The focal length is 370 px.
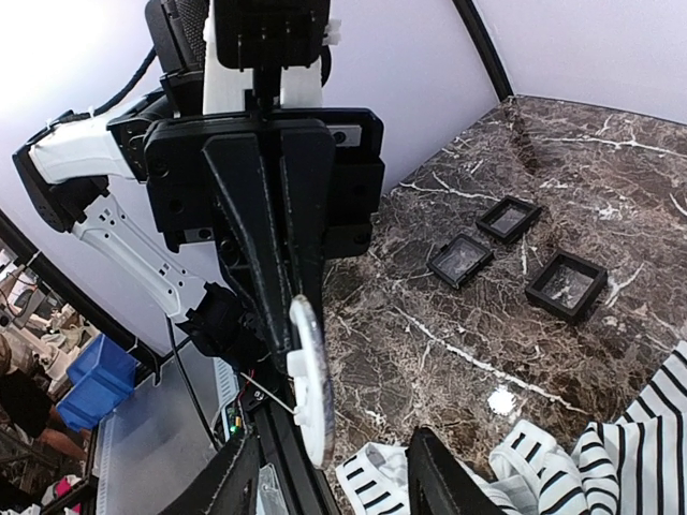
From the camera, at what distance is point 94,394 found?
0.670 m

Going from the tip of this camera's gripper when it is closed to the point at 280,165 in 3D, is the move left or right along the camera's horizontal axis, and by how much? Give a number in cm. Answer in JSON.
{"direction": "left", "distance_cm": 1.8}

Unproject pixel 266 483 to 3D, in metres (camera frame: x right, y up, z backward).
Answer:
(-0.079, -0.266, -0.375)

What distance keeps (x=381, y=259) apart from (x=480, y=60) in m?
0.546

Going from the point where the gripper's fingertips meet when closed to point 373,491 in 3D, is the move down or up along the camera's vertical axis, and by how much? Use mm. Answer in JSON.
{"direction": "down", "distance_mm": 173}

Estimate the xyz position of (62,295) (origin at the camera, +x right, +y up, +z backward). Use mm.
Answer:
(-535, -74, -589)

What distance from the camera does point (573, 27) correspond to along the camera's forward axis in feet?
1.512

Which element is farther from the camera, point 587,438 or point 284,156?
point 587,438

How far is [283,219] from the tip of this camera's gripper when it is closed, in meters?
0.068

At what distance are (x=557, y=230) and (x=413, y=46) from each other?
48.2 centimetres

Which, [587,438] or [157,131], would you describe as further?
[587,438]

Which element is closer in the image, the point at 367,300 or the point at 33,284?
the point at 367,300

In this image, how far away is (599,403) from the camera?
0.246 meters

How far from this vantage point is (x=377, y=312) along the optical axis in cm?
49.1

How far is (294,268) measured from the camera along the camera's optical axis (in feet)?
0.331

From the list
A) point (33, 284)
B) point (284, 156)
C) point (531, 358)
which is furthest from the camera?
point (33, 284)

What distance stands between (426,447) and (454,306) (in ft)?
1.203

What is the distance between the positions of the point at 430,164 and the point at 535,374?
0.483m

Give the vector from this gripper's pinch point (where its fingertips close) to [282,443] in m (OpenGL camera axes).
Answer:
(-0.063, -0.178, -0.321)

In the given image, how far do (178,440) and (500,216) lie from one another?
0.608 metres

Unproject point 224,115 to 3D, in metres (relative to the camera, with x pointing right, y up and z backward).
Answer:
(-0.045, 0.059, -0.139)

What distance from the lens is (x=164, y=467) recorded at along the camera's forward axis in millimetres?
486

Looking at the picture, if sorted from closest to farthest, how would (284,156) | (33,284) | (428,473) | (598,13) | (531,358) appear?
(428,473) < (284,156) < (531,358) < (598,13) < (33,284)

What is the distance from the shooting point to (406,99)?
68.7cm

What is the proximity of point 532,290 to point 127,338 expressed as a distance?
29.01 inches

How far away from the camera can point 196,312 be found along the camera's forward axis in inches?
18.09

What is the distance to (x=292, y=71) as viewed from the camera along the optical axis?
0.138m
